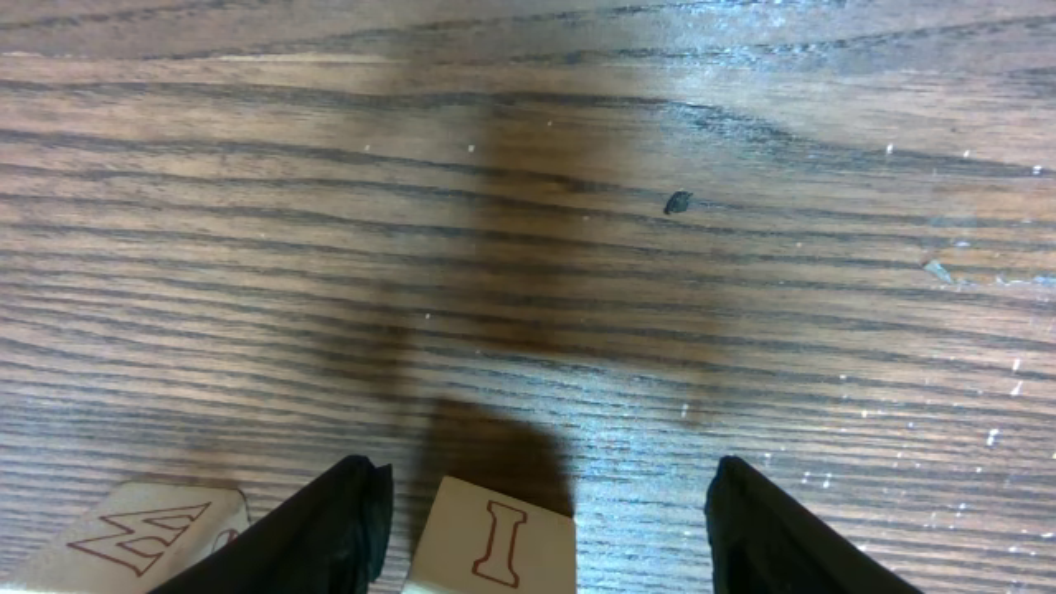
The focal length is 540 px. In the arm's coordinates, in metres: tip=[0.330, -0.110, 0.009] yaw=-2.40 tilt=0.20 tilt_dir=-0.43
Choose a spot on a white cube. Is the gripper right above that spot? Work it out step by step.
White cube: pixel (497, 545)
Where the gripper would land: (531, 437)
Offset right in the picture ≈ -0.005 m
Offset up in the picture ≈ -0.016 m
Picture right, in the arm's axes = (cos(yaw), sin(yaw)) = (cos(-2.40), sin(-2.40)) = (-0.737, -0.675)
Picture up, in the arm's axes = (-sin(yaw), cos(yaw)) = (0.675, -0.737)
Move = offset right * picture right + offset up * picture up = -0.005 * (-0.737, -0.675) + (-0.016) * (0.675, -0.737) = (-0.007, 0.015) m
New position = tip + move = (0.330, -0.110) + (-0.007, 0.015) = (0.323, -0.095) m
Distance to move = sqrt((-0.007)^2 + 0.015^2) = 0.017 m
Lined up (within 0.02 m)? 0.017 < 0.02, so yes
